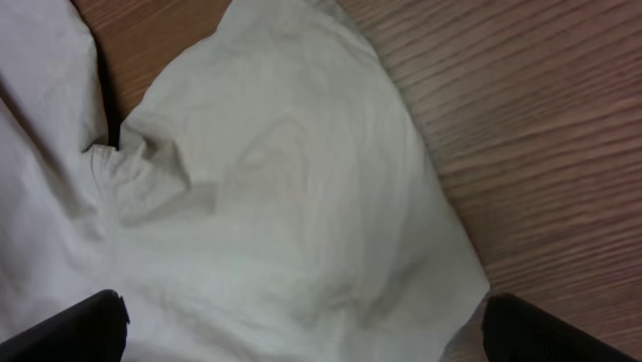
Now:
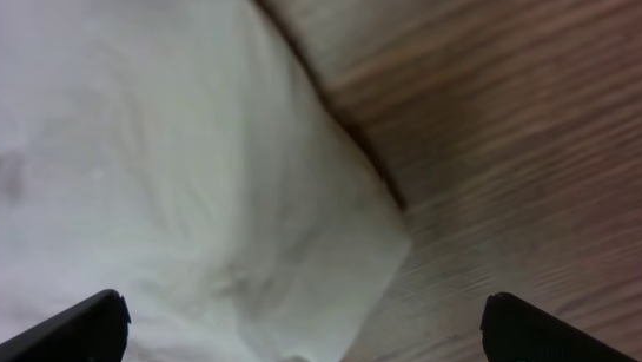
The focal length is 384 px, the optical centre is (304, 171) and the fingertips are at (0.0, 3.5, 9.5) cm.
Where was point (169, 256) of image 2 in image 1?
[297, 273]
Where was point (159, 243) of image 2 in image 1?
[292, 262]
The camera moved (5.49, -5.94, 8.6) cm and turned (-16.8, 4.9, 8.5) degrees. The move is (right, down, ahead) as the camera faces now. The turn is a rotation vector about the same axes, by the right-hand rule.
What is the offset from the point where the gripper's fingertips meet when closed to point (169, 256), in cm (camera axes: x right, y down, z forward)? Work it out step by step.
Same point in image 1: (297, 273)
Lens distortion: small
Corrected for the turn = (297, 273) rotated by (16.8, -4.9, -8.5) degrees = (271, 161)
Parallax in x = 271 - 169 = 102 px
Pixels from centre = 271 - 304 = -33 px
Depth = (focal length · move right - pixels from centre · move ahead) / parallax = (384 · 5.49 - (-33) · 8.6) / 102 = (2108.16 - (-283.8)) / 102 = 2391.96 / 102 = 23.5 cm
Right of the camera = (x - centre x) · depth / focal length = (169 - 304) · 23.5 / 384 = -8.3 cm
Down from the camera = (y - centre y) · depth / focal length = (256 - 171) · 23.5 / 384 = 5.2 cm
Offset = (right, down, depth) - fingertips = (-8.3, 5.2, 23.5) - (0.0, 3.5, 9.5) = (-8.3, 1.7, 14.0) cm
Between the fingers? no
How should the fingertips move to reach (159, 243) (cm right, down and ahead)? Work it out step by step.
Same point in image 1: (292, 262)
Lens distortion: small
Corrected for the turn = (292, 262) rotated by (16.8, -4.9, -8.5) degrees = (265, 151)
Parallax in x = 265 - 159 = 106 px
Pixels from centre = 265 - 304 = -39 px
Depth = (focal length · move right - pixels from centre · move ahead) / parallax = (384 · 5.49 - (-39) · 8.6) / 106 = (2108.16 - (-335.4)) / 106 = 2443.56 / 106 = 23.1 cm
Right of the camera = (x - centre x) · depth / focal length = (159 - 304) · 23.1 / 384 = -8.7 cm
Down from the camera = (y - centre y) · depth / focal length = (243 - 171) · 23.1 / 384 = 4.3 cm
Offset = (right, down, depth) - fingertips = (-8.7, 4.3, 23.1) - (0.0, 3.5, 9.5) = (-8.7, 0.8, 13.6) cm
Between the fingers? no
